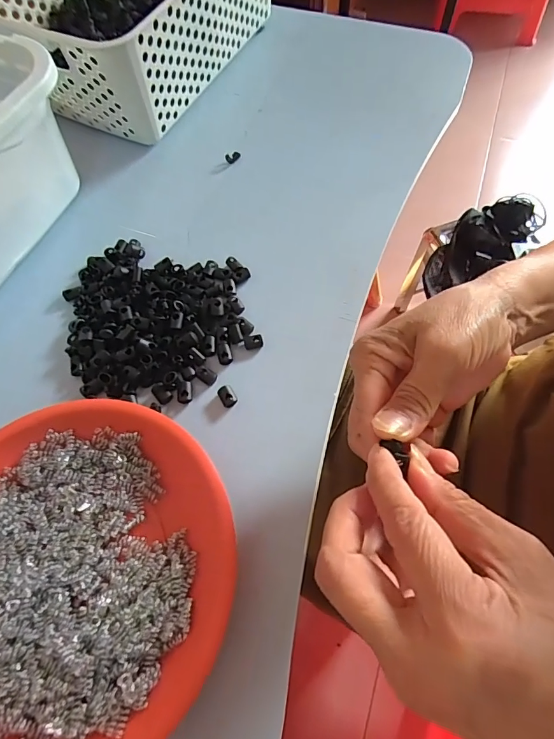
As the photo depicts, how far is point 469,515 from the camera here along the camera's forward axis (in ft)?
0.597

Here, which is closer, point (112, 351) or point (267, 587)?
point (267, 587)

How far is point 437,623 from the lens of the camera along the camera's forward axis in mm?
146

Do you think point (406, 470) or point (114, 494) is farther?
point (114, 494)

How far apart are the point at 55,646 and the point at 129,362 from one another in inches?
6.73

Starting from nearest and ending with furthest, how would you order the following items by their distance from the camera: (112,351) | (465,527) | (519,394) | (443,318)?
1. (465,527)
2. (443,318)
3. (112,351)
4. (519,394)

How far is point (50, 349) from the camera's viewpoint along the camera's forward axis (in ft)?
1.102

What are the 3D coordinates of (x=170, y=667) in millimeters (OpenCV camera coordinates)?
(-56, 156, 238)

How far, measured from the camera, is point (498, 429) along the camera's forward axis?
1.239 feet

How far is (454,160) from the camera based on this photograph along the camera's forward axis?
1.306 m

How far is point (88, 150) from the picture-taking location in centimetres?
42.4

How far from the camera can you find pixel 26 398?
32.1 centimetres

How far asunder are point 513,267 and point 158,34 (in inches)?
13.89

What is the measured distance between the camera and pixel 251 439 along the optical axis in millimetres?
304

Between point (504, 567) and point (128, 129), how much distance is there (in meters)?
0.459

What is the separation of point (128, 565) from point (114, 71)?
0.382m

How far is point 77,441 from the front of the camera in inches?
11.38

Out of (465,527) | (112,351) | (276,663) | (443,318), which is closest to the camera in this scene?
(465,527)

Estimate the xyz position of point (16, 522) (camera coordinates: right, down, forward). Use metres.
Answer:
(-0.162, 0.093, 0.272)

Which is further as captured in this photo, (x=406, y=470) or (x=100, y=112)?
(x=100, y=112)

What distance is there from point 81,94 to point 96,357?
0.871ft

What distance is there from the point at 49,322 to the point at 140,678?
25.7cm

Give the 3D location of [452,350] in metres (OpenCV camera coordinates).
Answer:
(0.088, -0.010, 0.207)
